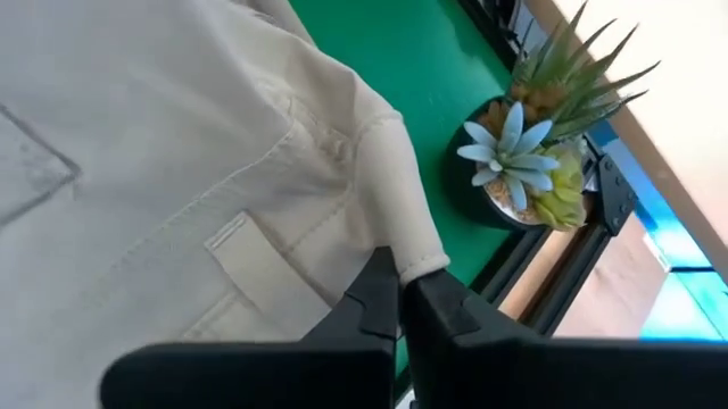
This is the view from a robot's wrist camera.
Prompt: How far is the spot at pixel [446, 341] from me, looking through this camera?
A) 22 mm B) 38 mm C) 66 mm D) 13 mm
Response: C) 66 mm

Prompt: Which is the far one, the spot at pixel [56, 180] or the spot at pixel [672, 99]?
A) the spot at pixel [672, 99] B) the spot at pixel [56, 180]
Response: A) the spot at pixel [672, 99]

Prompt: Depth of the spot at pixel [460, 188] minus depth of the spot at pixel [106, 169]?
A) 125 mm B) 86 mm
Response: B) 86 mm

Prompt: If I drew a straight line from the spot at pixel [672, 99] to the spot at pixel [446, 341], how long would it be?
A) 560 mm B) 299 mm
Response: A) 560 mm

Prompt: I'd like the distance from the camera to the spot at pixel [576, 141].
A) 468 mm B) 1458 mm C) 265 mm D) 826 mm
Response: C) 265 mm

